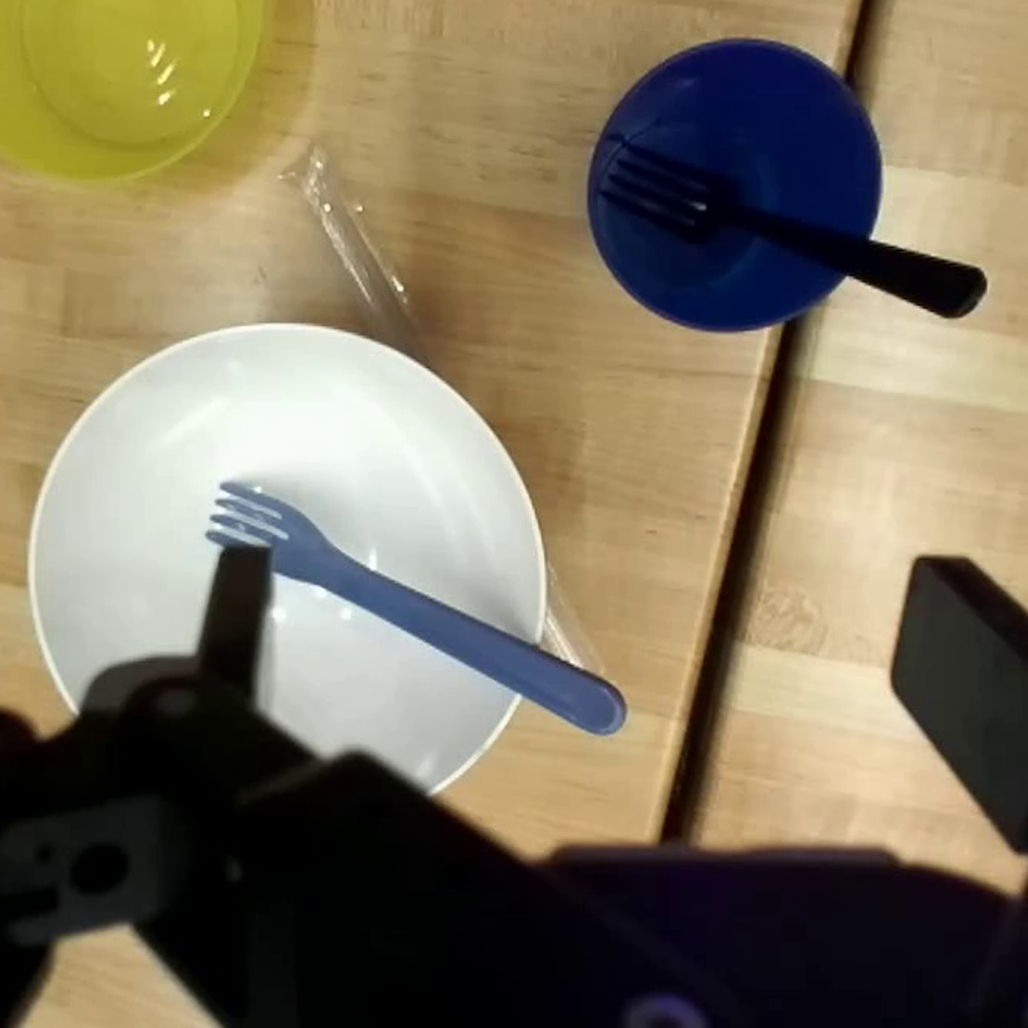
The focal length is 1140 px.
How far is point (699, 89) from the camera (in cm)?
36.7
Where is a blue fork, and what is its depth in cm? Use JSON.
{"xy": [253, 521], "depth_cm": 43.6}
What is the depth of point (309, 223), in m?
0.435
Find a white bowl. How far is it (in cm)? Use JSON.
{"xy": [289, 407], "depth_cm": 42.2}
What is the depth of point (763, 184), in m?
0.389
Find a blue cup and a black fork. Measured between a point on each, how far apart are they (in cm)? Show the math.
Blue cup: pixel (738, 108), depth ≈ 37.4 cm
Black fork: pixel (663, 189), depth ≈ 40.7 cm
Offset across the image ≈ 2.4 cm
Depth offset = 40.7 - 37.4 = 3.3 cm
Distance = √(offset across the image² + depth offset²) = √(2.4² + 3.3²) = 4.1 cm
